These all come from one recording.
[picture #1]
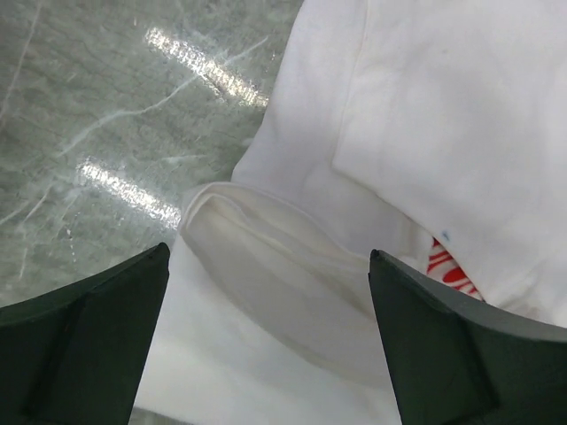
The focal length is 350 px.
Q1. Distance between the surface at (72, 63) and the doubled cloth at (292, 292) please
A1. 18 centimeters

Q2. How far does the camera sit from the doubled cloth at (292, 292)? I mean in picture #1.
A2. 21 centimeters

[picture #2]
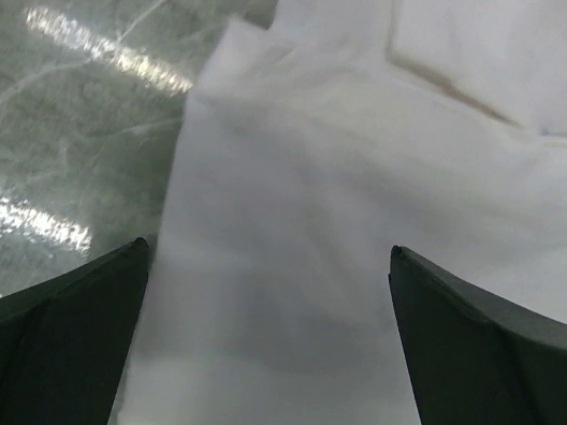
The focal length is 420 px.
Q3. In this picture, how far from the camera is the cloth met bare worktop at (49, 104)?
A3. 15 centimeters

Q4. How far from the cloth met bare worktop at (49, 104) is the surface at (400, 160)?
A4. 14 centimeters

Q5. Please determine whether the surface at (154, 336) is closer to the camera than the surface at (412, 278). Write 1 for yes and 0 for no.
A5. 0

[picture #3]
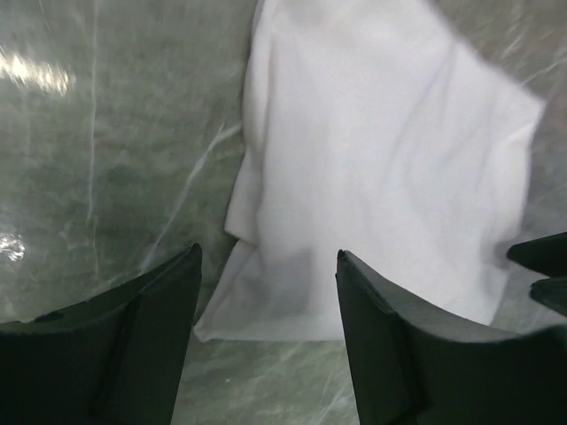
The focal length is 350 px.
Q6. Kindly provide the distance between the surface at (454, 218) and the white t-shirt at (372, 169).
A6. 10 centimeters

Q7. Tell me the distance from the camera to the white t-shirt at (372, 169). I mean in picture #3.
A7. 21 centimeters

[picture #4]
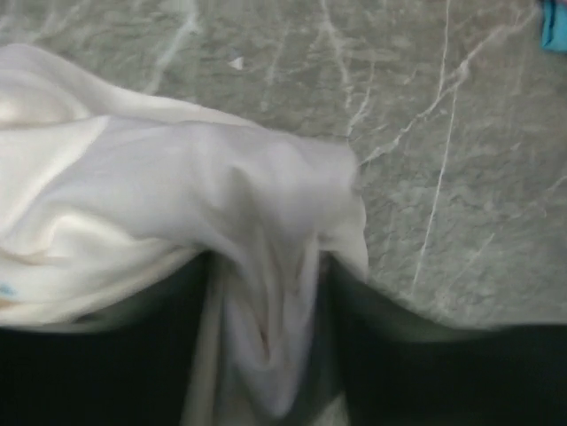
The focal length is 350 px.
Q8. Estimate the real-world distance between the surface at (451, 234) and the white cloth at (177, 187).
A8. 26 centimeters

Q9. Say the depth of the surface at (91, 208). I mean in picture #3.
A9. 15 centimeters

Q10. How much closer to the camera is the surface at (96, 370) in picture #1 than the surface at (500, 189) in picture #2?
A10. 10 centimeters

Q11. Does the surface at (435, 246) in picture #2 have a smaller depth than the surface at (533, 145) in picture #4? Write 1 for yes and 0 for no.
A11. 1

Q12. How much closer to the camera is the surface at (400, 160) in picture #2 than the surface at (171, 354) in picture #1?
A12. 4 centimeters

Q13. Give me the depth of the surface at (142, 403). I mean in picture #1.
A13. 23 centimeters

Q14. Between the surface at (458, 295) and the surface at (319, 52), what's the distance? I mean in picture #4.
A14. 26 centimeters

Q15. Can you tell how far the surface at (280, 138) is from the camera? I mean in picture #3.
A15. 17 centimeters

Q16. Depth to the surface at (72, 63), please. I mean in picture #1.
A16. 18 centimeters

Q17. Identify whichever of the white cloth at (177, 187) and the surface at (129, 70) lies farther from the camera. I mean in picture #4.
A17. the surface at (129, 70)

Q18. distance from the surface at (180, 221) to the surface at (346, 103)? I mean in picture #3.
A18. 11 centimeters

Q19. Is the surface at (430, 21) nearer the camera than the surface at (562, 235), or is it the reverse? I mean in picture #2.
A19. the surface at (430, 21)

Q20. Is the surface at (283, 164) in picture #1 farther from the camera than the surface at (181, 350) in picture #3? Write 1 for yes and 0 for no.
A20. 1

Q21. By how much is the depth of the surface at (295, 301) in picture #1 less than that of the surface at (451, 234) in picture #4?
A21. 12 centimeters

